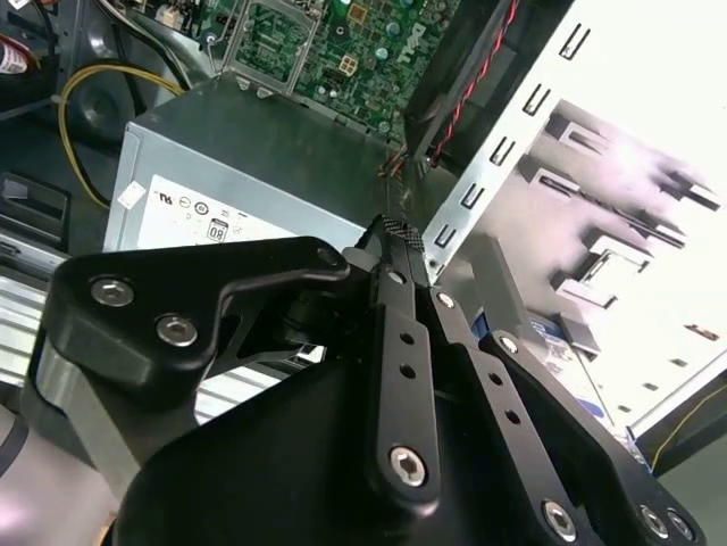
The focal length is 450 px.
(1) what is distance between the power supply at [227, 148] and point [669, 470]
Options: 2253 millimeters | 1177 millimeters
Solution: 2253 millimeters
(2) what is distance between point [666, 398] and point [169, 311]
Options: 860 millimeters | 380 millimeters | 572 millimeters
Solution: 572 millimeters
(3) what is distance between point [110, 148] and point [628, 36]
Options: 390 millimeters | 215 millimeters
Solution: 390 millimeters
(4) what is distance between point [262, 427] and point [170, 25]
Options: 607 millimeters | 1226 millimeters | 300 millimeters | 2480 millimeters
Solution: 300 millimeters
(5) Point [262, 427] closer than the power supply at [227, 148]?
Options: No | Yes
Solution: Yes
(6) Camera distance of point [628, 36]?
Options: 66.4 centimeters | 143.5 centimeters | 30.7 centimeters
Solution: 30.7 centimeters
